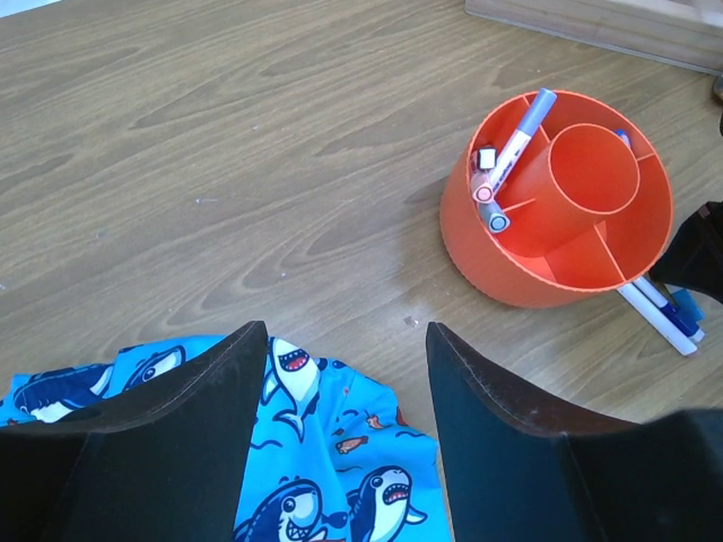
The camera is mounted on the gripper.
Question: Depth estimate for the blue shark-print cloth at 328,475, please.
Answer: approx. 0.273 meters

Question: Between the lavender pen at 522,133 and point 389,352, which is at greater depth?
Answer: point 389,352

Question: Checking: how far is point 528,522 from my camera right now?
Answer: approx. 0.064 meters

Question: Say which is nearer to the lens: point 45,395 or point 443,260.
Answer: point 45,395

